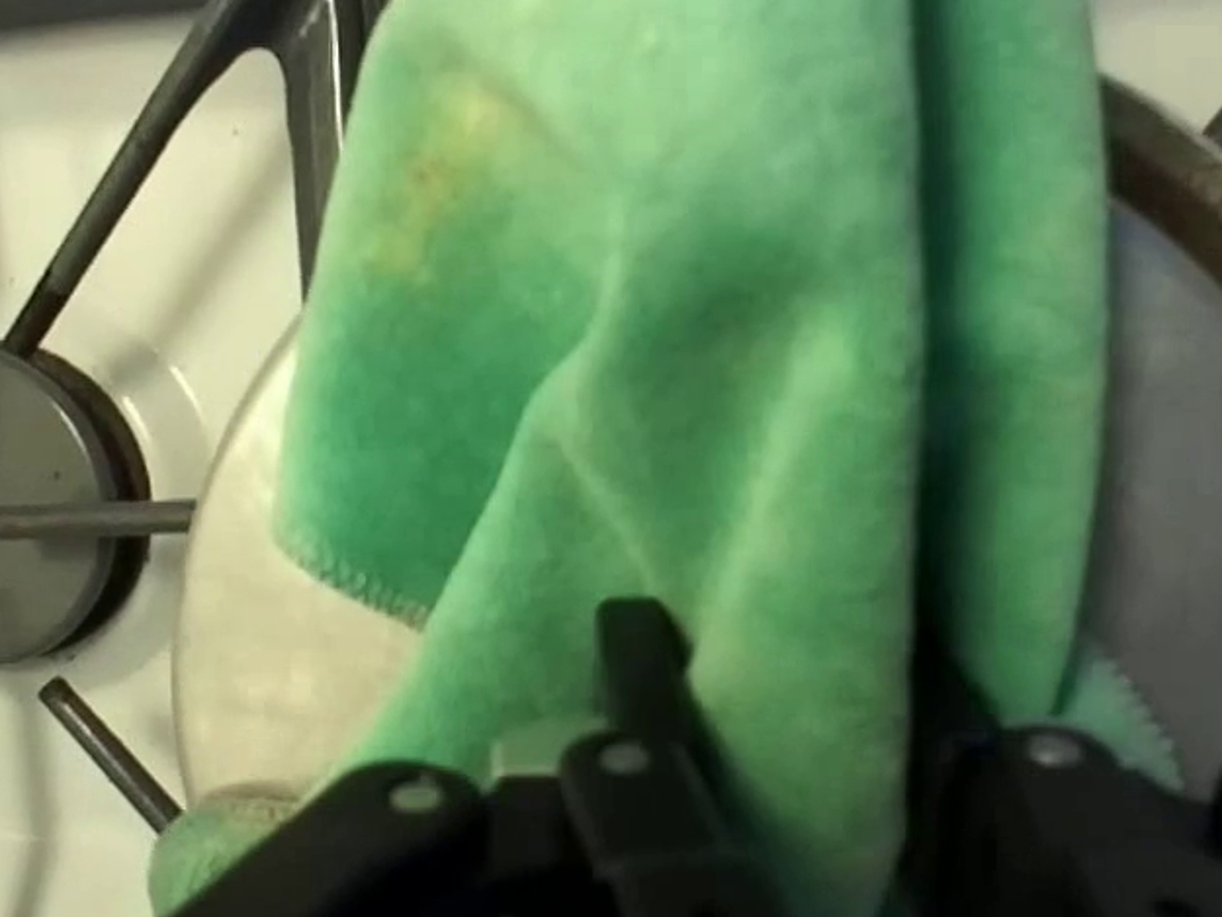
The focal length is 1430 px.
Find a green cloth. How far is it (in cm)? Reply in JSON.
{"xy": [702, 331], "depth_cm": 14.4}
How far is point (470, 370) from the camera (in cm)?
17.5
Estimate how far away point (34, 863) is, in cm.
38.3
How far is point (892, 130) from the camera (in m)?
0.14
